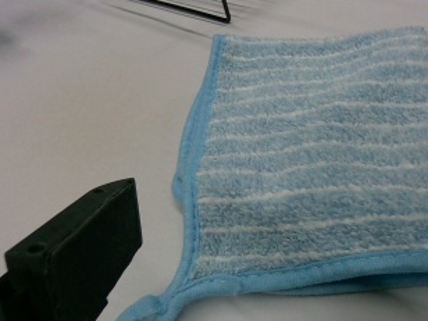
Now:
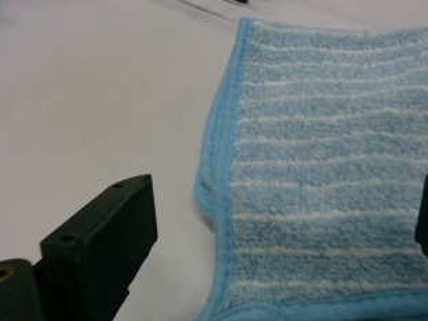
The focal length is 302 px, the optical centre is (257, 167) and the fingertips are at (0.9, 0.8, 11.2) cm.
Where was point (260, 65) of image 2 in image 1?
[231, 74]
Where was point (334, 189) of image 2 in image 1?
[286, 173]
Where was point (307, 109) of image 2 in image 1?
[270, 108]
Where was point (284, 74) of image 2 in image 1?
[252, 80]
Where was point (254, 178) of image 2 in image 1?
[218, 168]
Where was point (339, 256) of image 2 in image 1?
[290, 230]
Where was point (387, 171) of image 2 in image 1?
[332, 155]
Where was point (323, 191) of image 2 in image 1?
[277, 175]
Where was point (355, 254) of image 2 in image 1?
[303, 228]
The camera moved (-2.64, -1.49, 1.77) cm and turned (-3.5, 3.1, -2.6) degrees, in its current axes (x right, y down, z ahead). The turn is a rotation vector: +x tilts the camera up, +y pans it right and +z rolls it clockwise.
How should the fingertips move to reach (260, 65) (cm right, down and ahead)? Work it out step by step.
Match in image 1: (231, 74)
Lens distortion: small
Corrected for the turn = (231, 74) rotated by (3.5, -3.1, 2.6) degrees = (219, 51)
Disparity in x = 219 - 260 = -41 px
Pixels from centre = 219 - 257 = -38 px
Depth = (focal length × move right - pixels from centre × move ahead) / disparity = (302 × (-2.64) - (-38) × 1.77) / (-41) = (-797.28 - (-67.26)) / (-41) = -730.02 / (-41) = 17.8 cm
Right of the camera = (x - centre x) × depth / focal length = (260 - 257) × 17.8 / 302 = 0.2 cm
Down from the camera = (y - centre y) × depth / focal length = (65 - 167) × 17.8 / 302 = -6.0 cm
Offset = (right, down, depth) - fingertips = (0.2, -6.0, 17.8) - (0.9, 0.8, 11.2) = (-0.7, -6.8, 6.6) cm
Between the fingers? no
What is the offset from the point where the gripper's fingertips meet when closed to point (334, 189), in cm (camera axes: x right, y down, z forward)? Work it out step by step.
Match in image 1: (286, 173)
Lens distortion: small
Corrected for the turn = (286, 173) rotated by (3.5, -3.1, 2.6) degrees = (270, 155)
Disparity in x = 270 - 334 = -64 px
Pixels from centre = 270 - 257 = 13 px
Depth = (focal length × move right - pixels from centre × move ahead) / disparity = (302 × (-2.64) - 13 × 1.77) / (-64) = (-797.28 - 23.01) / (-64) = -820.29 / (-64) = 12.8 cm
Right of the camera = (x - centre x) × depth / focal length = (334 - 257) × 12.8 / 302 = 3.3 cm
Down from the camera = (y - centre y) × depth / focal length = (189 - 167) × 12.8 / 302 = 0.9 cm
Offset = (right, down, depth) - fingertips = (3.3, 0.9, 12.8) - (0.9, 0.8, 11.2) = (2.4, 0.1, 1.6) cm
Between the fingers? maybe
